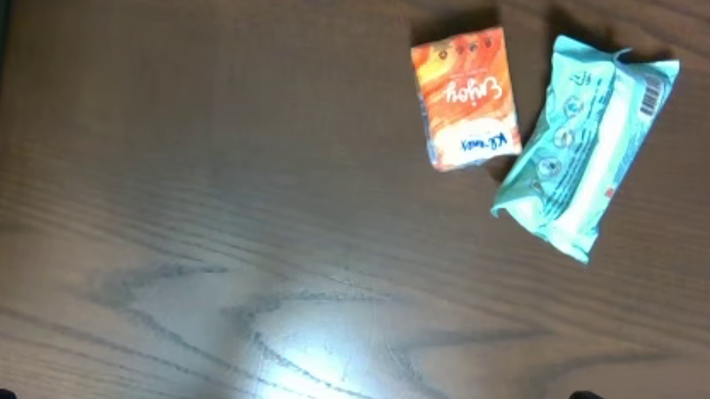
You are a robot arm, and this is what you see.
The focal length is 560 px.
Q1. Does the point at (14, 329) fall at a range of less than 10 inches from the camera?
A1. no

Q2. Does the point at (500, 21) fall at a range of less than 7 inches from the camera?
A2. no

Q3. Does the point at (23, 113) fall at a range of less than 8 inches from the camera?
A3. no

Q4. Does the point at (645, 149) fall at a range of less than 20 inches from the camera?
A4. yes

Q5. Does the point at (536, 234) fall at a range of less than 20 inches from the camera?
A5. yes

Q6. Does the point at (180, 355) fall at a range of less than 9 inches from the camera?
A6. no

